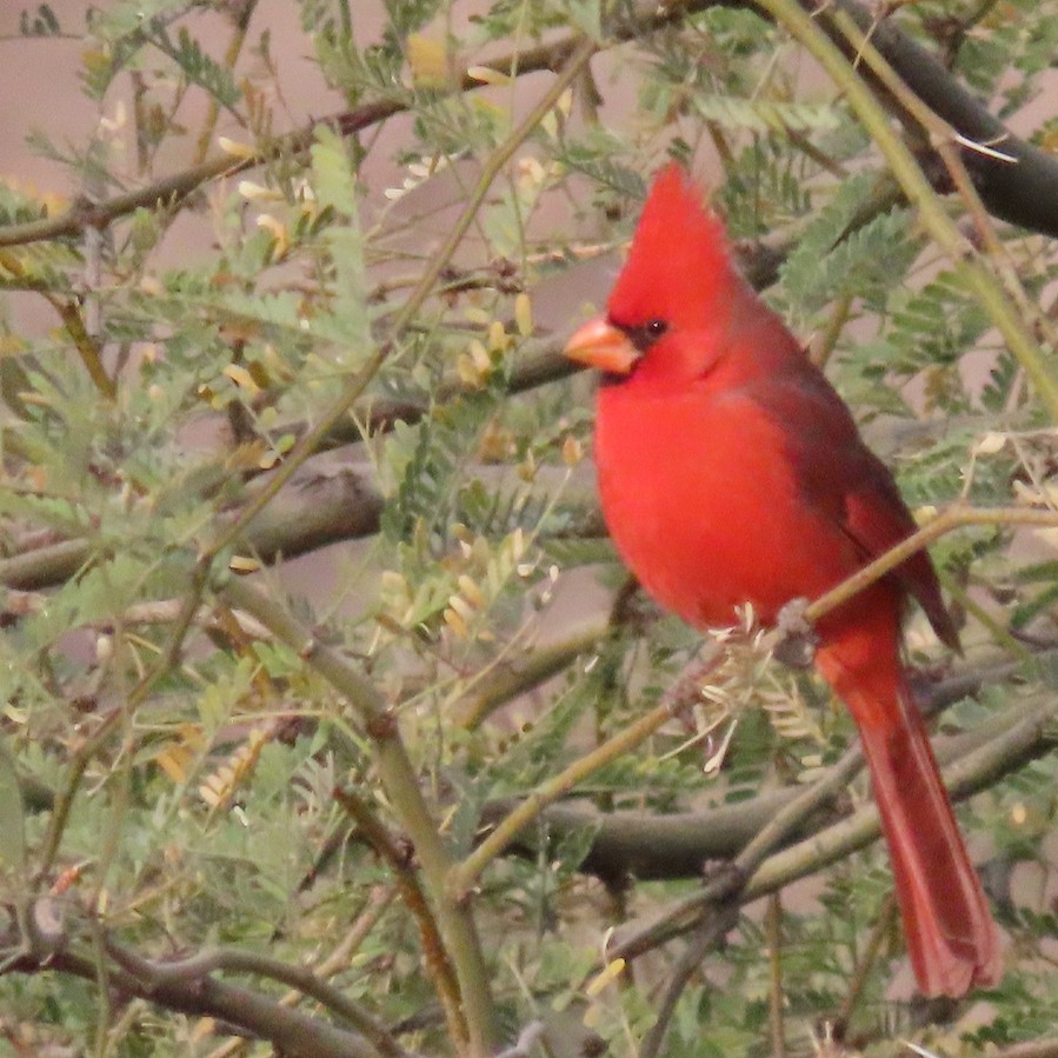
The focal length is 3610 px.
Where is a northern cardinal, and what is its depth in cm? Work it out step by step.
Location: (774, 527)
Endpoints: (638, 221), (995, 979)
Size in pixels = sqrt((995 - 638)^2 + (979 - 221)^2) = 838 px
Physical size ≈ 21.5 cm
Depth = focal length * physical size / size in pixels = 3610 * 21.5 / 838 = 92.6 cm
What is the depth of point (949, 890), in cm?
87.0
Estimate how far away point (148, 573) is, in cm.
67.1
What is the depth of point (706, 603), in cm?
91.2
